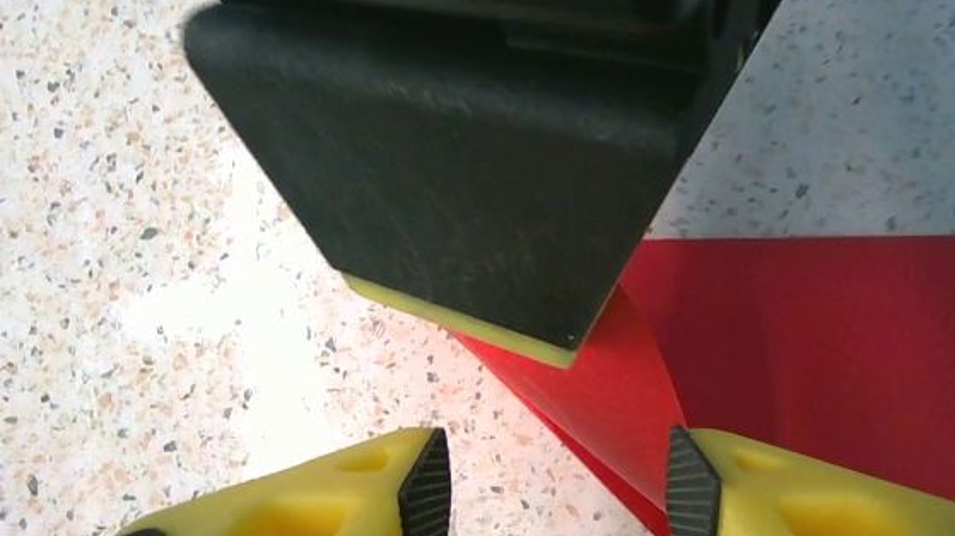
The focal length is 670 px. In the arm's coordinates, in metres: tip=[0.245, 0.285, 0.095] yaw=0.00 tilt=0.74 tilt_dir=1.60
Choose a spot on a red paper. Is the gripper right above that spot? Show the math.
Red paper: pixel (925, 364)
Going straight down, the gripper lands at: (564, 437)
Error right in the image ≈ 0.094 m
Error up in the image ≈ 0.017 m
Image right, in the arm's axes = (cos(yaw), sin(yaw)) = (cos(0.00), sin(0.00)) = (1.000, 0.000)
Image up, in the arm's axes = (-sin(yaw), cos(yaw)) = (0.000, 1.000)
Move = error right * image right + error up * image up = 0.094 * (1.000, 0.000) + 0.017 * (0.000, 1.000) = (0.094, 0.017) m
Target = tip + move = (0.245, 0.285) + (0.094, 0.017) = (0.339, 0.302) m
Length of the move = sqrt(0.094^2 + 0.017^2) = 0.096 m
Lined up (within 0.02 m)? 0.096 >= 0.02, so no
